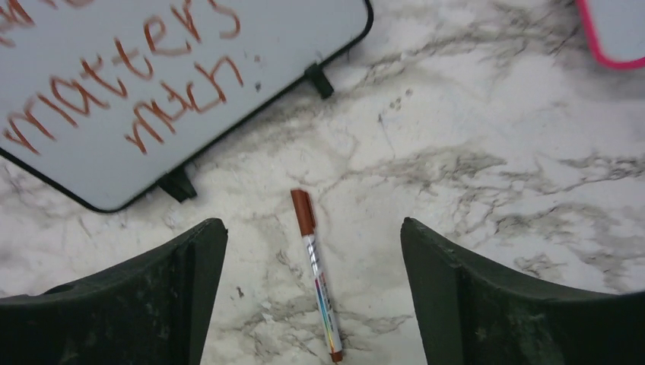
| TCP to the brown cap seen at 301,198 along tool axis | 3.6 inches |
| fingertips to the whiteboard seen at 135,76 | 7.5 inches |
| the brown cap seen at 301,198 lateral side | left |
